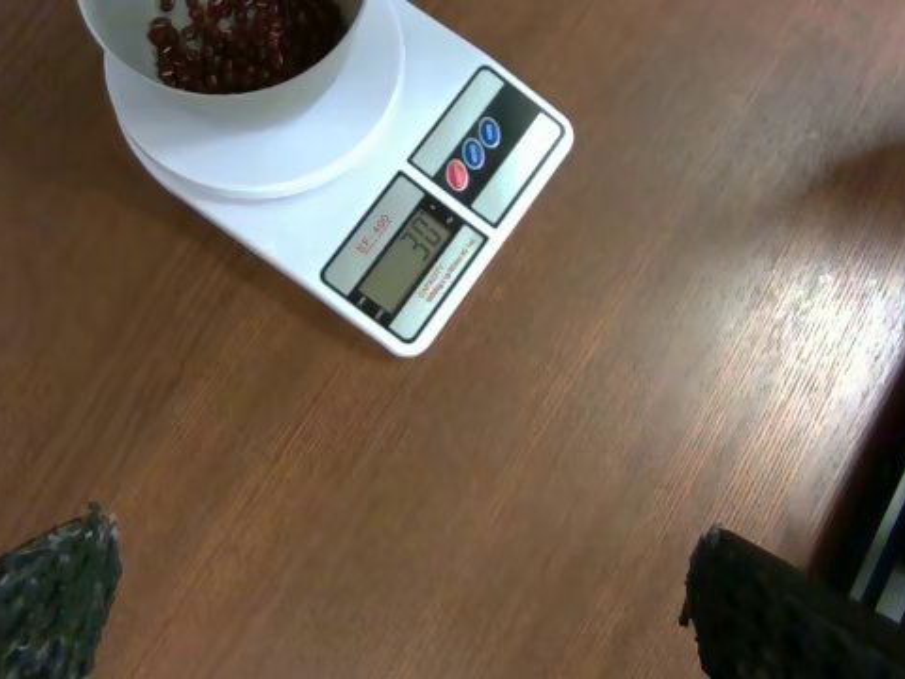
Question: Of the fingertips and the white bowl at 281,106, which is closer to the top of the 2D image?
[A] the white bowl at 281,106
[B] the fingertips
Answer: A

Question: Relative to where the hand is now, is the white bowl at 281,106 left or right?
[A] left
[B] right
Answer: A

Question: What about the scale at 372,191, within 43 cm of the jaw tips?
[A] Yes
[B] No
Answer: A

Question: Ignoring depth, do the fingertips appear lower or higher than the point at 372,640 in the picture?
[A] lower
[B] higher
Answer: B

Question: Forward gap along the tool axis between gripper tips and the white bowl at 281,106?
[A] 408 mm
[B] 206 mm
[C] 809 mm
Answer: B

